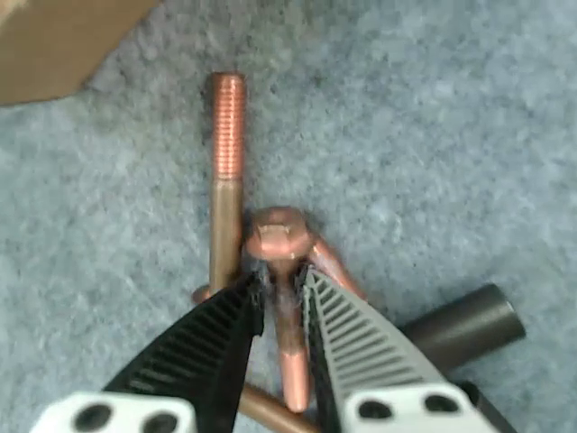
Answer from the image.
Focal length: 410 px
Give me the depth of the loose sleeve at x=460, y=326. I need it in metres. No need to be exact. roughly 0.12 m
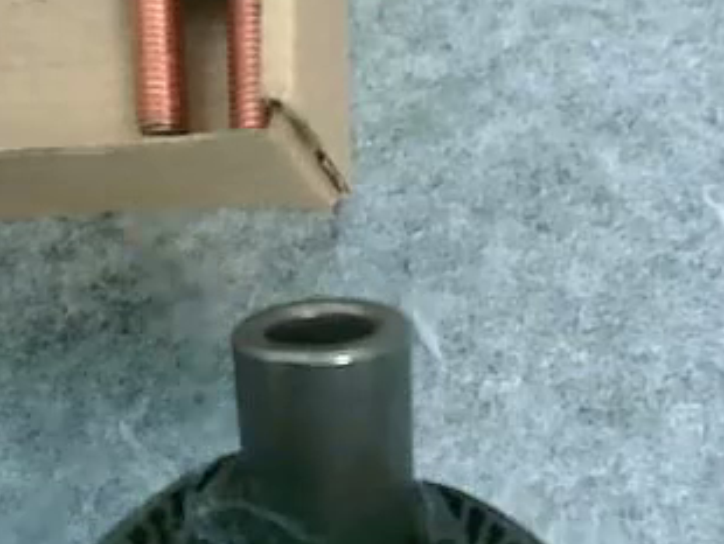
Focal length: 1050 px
Give me the depth of point x=599, y=162. I need it in metres. No need to be exact. roughly 0.18 m
